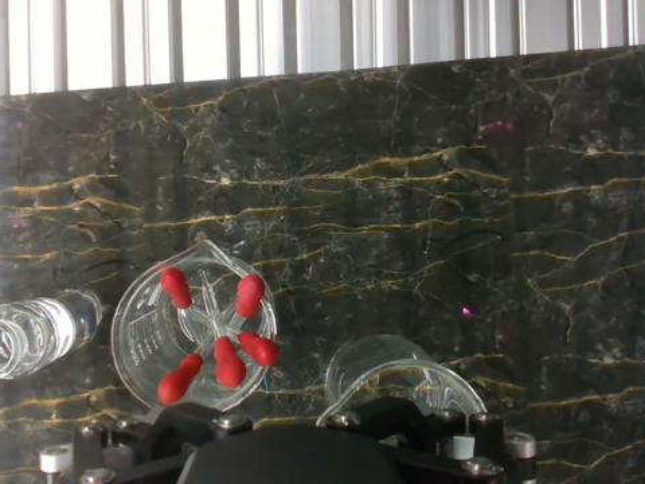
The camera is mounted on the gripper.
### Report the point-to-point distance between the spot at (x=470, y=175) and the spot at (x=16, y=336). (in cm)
30.8 centimetres

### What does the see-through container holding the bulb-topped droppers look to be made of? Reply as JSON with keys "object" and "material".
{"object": "container", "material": "clear glass"}

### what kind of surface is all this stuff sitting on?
dark marble-patterned surface with gold veins

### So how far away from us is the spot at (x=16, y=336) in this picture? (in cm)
34.4 centimetres

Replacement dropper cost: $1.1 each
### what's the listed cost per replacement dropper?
$1.1 each

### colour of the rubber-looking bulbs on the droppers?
red

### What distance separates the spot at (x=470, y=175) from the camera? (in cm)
42.9 centimetres

